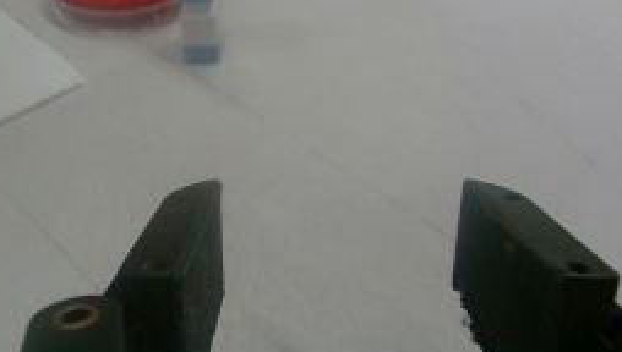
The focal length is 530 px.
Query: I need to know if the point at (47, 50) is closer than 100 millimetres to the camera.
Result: No.
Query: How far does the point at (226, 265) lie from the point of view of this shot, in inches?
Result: I'd say 6.6 inches.
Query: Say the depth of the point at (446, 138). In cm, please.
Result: 21.6 centimetres from the camera.
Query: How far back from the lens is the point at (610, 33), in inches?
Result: Close to 10.9 inches.
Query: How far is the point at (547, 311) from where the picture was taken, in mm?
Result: I'd estimate 72 millimetres.
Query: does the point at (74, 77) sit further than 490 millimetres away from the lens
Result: No.
